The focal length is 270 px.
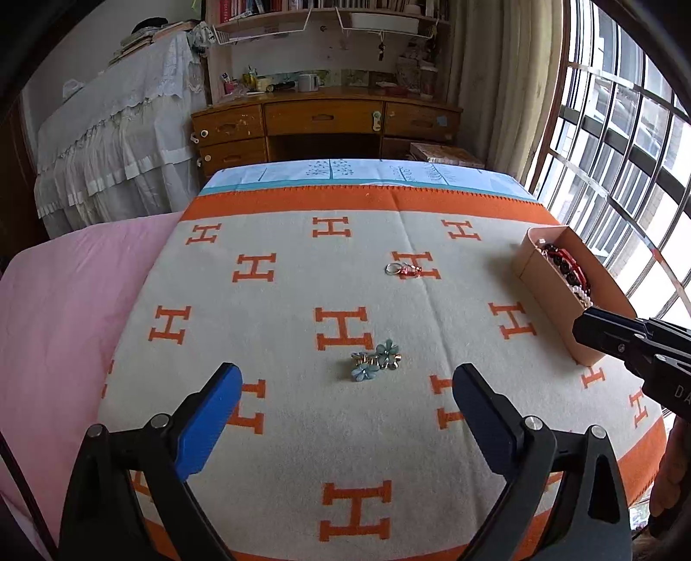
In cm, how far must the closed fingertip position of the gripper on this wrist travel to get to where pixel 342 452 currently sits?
8.1

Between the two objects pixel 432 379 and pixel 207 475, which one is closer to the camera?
pixel 207 475

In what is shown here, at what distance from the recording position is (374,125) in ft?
3.098

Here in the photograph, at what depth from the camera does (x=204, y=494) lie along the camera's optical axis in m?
0.130

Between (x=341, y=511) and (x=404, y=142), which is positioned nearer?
(x=341, y=511)

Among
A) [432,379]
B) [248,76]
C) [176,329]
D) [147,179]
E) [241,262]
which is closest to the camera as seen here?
[432,379]

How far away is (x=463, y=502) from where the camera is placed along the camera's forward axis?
0.129m

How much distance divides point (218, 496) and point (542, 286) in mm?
361

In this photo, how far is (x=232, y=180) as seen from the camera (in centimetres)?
43.2

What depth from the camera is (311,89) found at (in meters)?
0.921

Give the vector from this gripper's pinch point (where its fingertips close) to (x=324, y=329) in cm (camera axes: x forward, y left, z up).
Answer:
(9.7, 1.7, 0.4)

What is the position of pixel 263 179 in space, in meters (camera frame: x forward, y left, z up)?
(0.428, 0.143, 0.203)

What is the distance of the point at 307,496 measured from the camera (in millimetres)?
138

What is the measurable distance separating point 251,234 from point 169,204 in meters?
1.115

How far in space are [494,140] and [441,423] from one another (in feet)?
3.289

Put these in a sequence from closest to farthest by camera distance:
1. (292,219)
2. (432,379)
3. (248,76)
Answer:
(432,379) → (292,219) → (248,76)

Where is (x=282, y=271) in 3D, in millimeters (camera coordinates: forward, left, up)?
(273, 64, 23)

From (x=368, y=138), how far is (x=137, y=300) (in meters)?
1.129

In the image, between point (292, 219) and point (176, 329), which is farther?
point (292, 219)

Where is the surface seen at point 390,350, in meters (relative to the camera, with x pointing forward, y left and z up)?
(0.208, -0.037, -0.046)

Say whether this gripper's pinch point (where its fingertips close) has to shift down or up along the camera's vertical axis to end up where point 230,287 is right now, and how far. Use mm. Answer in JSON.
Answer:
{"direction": "up", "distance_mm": 41}

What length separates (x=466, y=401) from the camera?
9.3 cm

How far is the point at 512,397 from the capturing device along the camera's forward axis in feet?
0.588

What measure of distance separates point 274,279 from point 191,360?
11.6cm

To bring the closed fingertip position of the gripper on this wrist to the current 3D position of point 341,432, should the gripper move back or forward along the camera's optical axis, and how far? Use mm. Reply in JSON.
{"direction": "forward", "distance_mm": 39}

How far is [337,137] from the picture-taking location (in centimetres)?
108.9

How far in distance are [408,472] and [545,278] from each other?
0.784ft
